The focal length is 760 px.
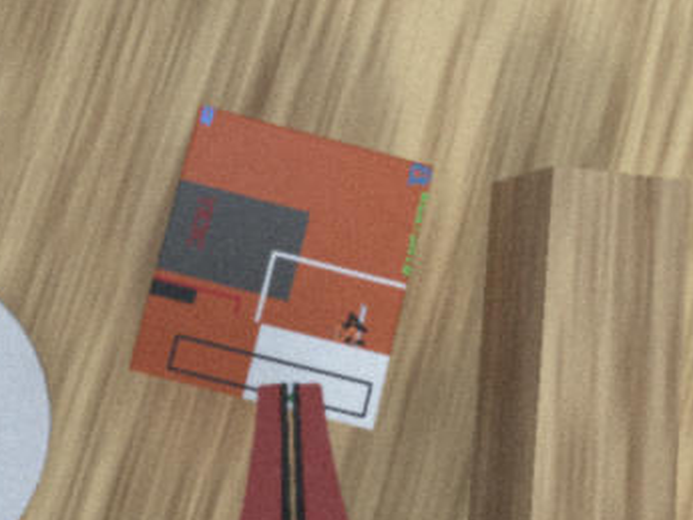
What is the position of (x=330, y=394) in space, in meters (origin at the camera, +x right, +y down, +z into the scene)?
(-0.005, 0.037, 0.215)

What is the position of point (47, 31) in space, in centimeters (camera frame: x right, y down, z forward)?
(-10.1, -7.7, 24.3)

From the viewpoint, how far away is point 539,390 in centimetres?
21.9

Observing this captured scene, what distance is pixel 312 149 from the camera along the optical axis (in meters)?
0.21

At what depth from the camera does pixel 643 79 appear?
27.8cm

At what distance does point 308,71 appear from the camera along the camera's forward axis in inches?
10.15

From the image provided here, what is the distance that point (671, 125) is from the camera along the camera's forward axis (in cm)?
27.9

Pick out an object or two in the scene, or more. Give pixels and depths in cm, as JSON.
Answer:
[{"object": "box", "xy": [282, 266], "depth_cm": 21.2}, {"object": "block", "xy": [581, 378], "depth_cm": 22.1}]

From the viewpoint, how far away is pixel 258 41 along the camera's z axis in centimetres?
25.5

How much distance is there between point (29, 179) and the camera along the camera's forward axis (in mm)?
243

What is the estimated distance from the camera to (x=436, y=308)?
0.27m
